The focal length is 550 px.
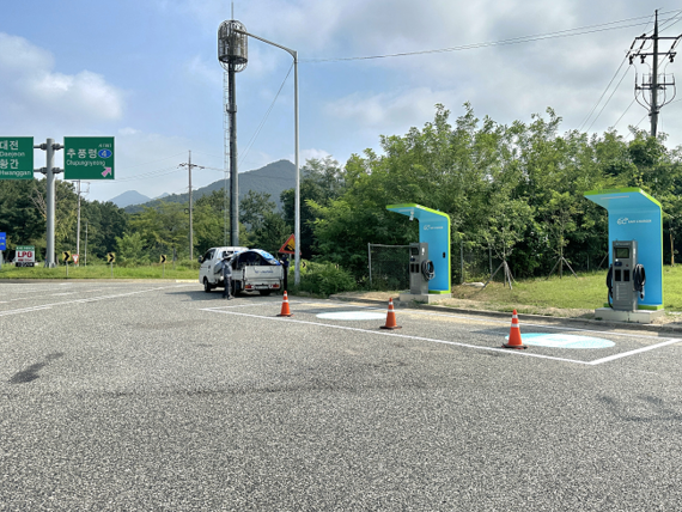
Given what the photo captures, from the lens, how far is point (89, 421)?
5.12 metres

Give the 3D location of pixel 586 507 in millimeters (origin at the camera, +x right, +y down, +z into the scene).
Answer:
(1472, 1507, 3246)

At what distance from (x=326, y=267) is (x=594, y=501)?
18.5 m

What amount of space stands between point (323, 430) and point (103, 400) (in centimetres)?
258

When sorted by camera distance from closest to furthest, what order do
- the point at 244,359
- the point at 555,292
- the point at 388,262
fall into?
the point at 244,359 < the point at 555,292 < the point at 388,262

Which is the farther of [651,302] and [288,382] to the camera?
[651,302]

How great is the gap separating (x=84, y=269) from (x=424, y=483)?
40.4 metres

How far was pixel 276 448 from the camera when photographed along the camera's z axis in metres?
4.33

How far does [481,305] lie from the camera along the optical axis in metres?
15.2

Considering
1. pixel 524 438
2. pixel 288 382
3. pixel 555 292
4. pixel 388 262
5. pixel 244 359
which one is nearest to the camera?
pixel 524 438

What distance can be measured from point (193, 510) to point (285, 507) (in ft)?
1.79

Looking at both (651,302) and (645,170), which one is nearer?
(651,302)

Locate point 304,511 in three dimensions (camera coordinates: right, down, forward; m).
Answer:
(-0.21, 1.51, 3.26)

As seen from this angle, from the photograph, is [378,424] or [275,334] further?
[275,334]

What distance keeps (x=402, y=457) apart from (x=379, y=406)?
1384 mm

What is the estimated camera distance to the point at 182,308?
15.9 m

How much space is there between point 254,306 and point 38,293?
10.9 m

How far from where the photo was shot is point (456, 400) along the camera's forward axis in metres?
5.66

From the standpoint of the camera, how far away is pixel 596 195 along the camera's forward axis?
41.1ft

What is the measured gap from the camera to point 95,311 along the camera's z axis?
49.2ft

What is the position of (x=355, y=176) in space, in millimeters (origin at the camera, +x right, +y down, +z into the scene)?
(760, -3977, 27438)

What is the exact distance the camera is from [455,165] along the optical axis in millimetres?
21979

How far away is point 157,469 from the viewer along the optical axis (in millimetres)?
3952
